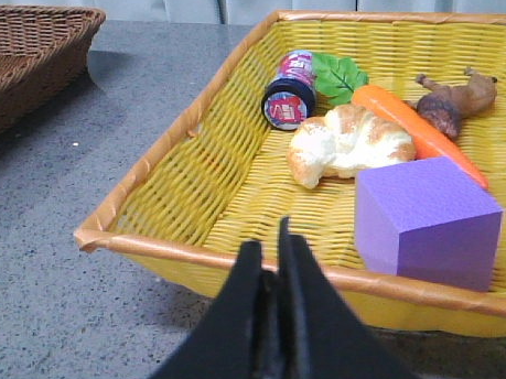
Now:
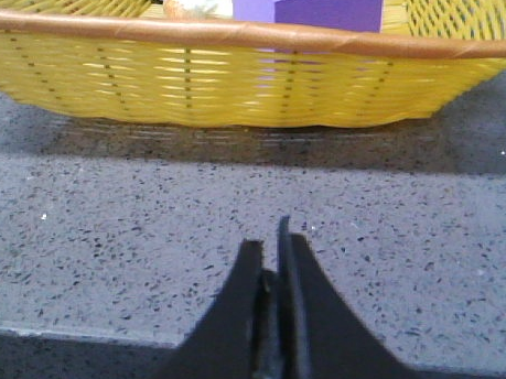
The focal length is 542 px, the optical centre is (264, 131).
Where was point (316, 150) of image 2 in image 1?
[432, 349]
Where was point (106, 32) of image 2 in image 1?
hidden
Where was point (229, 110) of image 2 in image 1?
hidden
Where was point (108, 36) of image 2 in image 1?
hidden
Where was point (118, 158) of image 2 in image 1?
hidden
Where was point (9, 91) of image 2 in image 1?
[167, 280]
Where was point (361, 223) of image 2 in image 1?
out of view
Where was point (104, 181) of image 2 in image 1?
hidden
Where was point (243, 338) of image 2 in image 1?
on the gripper
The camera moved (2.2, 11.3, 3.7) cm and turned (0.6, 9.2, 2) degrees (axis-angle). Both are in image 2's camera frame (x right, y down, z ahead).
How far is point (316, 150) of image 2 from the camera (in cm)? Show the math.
Same point in image 1: (432, 349)
Lens distortion: small
Corrected for the turn = (432, 349) rotated by (-0.6, -9.2, -2) degrees = (348, 343)
Shift in y = 343 − 150 = 193 px
Pixels from centre = 343 − 131 = 212 px
Depth = (focal length × move down − pixels from centre × move ahead) ÷ shift = (542 × 11.3 − 212 × 3.7) ÷ 193 = (6124.6 − 784.4) ÷ 193 = 5340.2 ÷ 193 = 27.7 cm
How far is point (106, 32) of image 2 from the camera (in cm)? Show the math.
Same point in image 1: hidden, so can't triangulate
Depth by eye ≈ 22.5 cm
